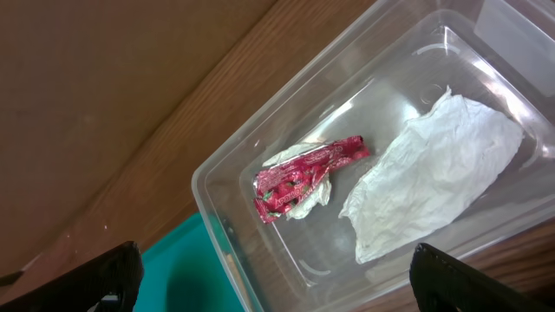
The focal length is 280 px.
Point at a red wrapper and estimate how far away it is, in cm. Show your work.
Location: (286, 182)
Edges: (255, 203), (358, 136)
Size in pixels = √((358 − 255)² + (203 − 136)²) = 123 px
Actual size ≈ 13.4 cm
Distance = focal length × actual size / size in pixels = 280 × 13.4 / 123 = 30.5 cm
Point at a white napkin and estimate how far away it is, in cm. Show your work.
Location: (453, 148)
Edges: (356, 245), (492, 109)
Size in pixels = √((492 − 356)² + (245 − 109)²) = 192 px
Actual size ≈ 17.8 cm
Distance = focal length × actual size / size in pixels = 280 × 17.8 / 192 = 26.0 cm
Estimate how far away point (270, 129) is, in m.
0.317
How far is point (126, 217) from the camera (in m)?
0.551
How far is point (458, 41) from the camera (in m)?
0.274
